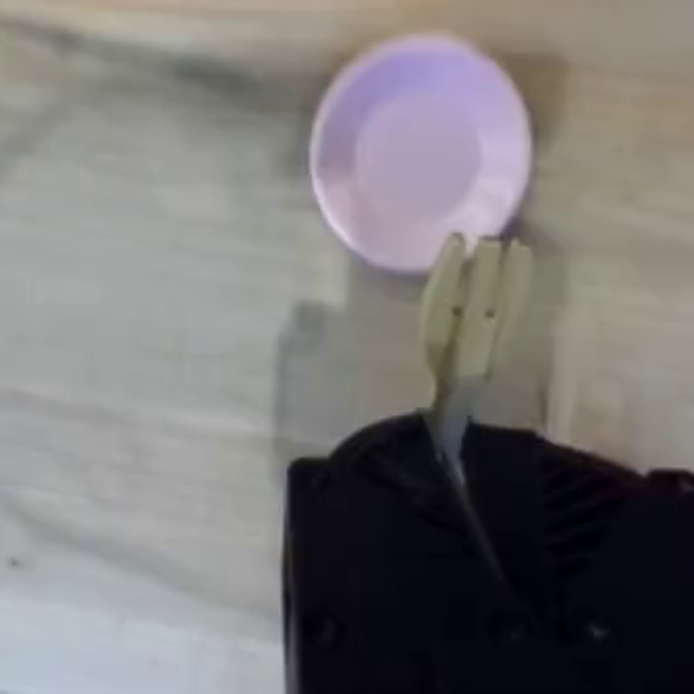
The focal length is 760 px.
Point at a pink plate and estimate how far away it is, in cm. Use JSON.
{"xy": [418, 136], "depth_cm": 27.8}
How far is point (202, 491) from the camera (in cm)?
31.7
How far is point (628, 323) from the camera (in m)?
0.30
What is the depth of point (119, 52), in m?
0.28
